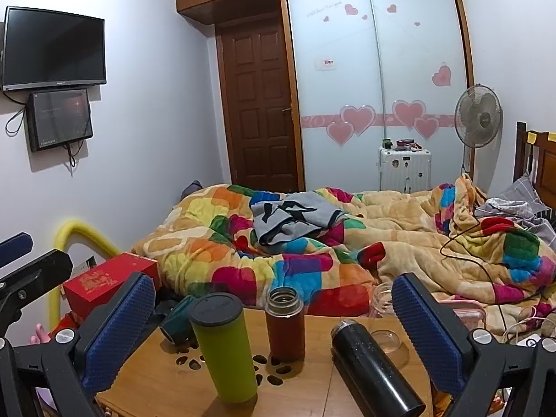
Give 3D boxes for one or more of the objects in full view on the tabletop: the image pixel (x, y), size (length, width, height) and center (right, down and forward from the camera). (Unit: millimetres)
green tumbler: [217, 319]; [59, 48, 180]; [-60, 203, 330] mm
red thermos bottle: [284, 308]; [56, 37, 125]; [15, 195, 422] mm

